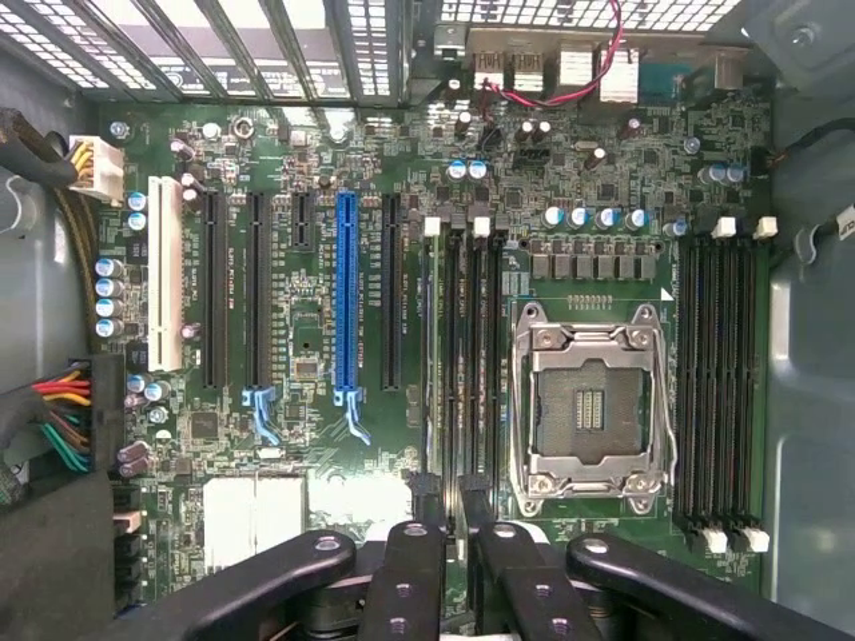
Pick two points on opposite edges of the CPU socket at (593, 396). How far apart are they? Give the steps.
Physical size ≈ 8.2 cm
Opposite edges: (593, 323), (593, 496)
Apparent size = 496 − 323 = 173 px
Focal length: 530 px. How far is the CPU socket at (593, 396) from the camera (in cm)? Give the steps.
Distance from the camera = focal length × physical size / apparent size = 530 × 8.2 / 173 = 25.1 cm
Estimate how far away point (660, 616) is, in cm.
8.8
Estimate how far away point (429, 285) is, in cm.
24.8
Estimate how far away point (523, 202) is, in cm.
25.1
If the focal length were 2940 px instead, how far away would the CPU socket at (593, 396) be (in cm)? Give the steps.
Distance from the camera = focal length × physical size / apparent size = 2940 × 8.2 / 173 = 139.4 cm
